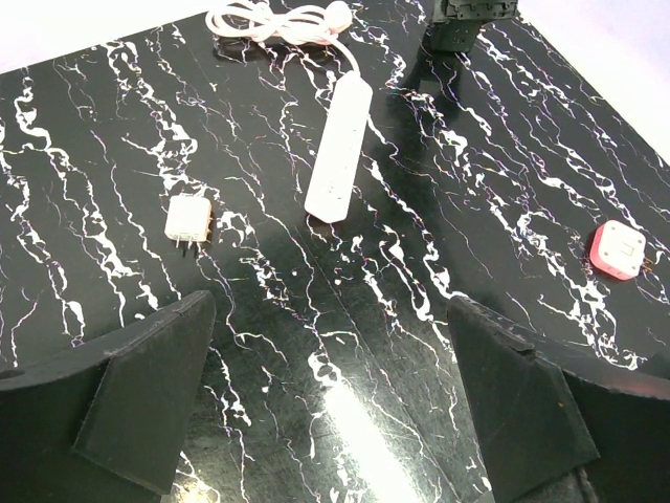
The distance from the camera to point [23, 346] is forty centimetres.
Straight-line distance, point [534, 438] to point [321, 362]: thirty-five centimetres.
Seen from the camera, of point [321, 362] and point [592, 137] the further one is point [592, 137].
The estimated depth of point [534, 438] from the camera is nine centimetres.
